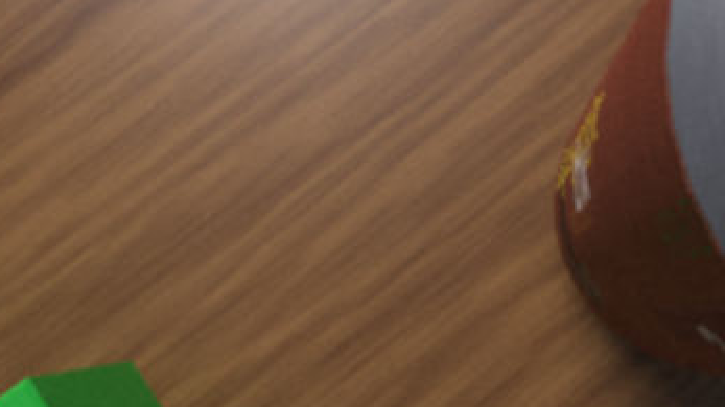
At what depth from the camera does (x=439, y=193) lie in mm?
199

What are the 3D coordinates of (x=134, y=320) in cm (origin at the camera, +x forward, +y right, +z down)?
(20.4, -4.9, 2.5)

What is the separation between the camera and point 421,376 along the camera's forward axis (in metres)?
0.195

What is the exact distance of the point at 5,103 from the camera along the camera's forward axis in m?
0.213

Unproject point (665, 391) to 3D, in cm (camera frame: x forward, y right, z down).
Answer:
(18.9, 6.2, 3.8)

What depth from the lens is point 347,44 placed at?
0.673 feet

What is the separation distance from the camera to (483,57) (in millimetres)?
201

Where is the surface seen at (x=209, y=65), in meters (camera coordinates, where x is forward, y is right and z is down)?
(0.208, -0.034, -0.031)

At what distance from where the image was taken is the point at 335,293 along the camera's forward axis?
0.199 metres

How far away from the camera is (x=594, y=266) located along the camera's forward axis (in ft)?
0.496

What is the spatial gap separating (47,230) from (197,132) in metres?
0.040

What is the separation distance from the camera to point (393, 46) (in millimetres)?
204

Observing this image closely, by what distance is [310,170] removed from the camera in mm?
203
